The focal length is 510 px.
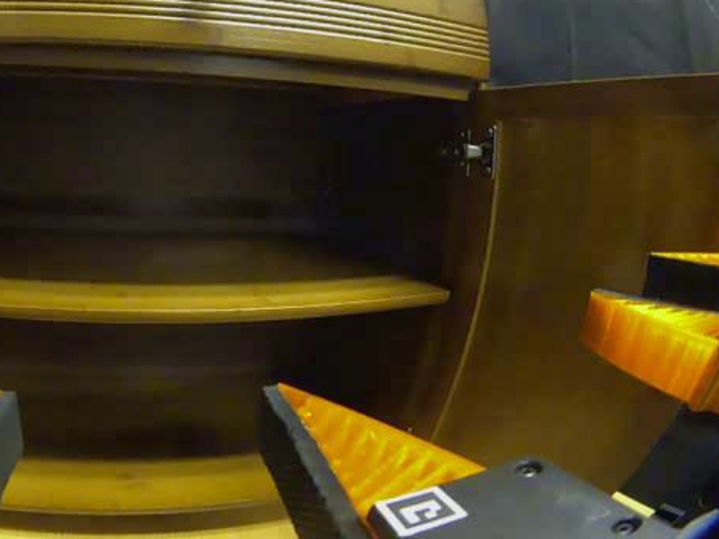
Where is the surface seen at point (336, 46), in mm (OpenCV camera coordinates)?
(-7, -195, 362)

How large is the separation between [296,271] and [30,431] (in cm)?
43.5

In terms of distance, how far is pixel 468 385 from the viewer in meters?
0.478

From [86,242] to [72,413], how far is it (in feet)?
0.988

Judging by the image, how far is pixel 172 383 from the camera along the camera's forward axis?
0.756 m

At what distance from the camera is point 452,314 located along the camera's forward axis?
19.81 inches

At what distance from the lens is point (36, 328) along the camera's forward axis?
635mm

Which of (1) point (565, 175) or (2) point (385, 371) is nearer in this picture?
(1) point (565, 175)

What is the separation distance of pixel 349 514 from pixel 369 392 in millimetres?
575

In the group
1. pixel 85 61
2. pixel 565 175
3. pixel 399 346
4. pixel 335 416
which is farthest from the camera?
pixel 399 346

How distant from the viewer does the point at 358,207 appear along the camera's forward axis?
2.234 ft

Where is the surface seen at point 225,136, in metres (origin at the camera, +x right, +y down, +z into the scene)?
(-0.190, -0.218, 0.681)

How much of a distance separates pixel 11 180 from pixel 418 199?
0.532m

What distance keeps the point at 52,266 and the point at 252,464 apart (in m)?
0.384

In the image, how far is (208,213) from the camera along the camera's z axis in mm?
701

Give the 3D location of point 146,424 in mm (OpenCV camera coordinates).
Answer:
(-274, 263, 642)

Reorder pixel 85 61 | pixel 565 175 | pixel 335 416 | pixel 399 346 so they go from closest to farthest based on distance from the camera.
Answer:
1. pixel 335 416
2. pixel 85 61
3. pixel 565 175
4. pixel 399 346

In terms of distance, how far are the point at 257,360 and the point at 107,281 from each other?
451mm

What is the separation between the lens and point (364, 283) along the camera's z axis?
0.515 m

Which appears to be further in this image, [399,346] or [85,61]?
[399,346]

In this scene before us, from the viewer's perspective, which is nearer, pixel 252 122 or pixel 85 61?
pixel 85 61

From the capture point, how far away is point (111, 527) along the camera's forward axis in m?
0.485

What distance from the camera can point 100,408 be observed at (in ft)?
2.131
